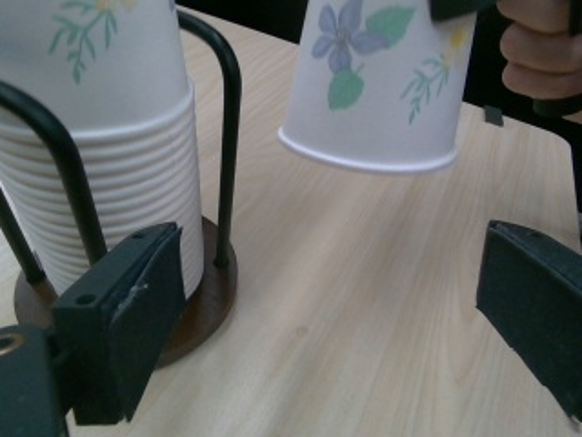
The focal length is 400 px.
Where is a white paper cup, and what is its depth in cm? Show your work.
Pixel: (371, 121)
Endpoints: (296, 71), (460, 95)
Span in pixels = sqrt((460 - 296)^2 + (95 - 71)^2) = 166 px
Physical span ≈ 5.9 cm
Distance from the camera = focal length * physical span / span in pixels = 400 * 5.9 / 166 = 14.2 cm
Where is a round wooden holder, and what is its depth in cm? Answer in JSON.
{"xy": [211, 301], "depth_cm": 19.8}
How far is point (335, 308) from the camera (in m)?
0.222
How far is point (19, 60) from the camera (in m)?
0.103
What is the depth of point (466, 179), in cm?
34.7
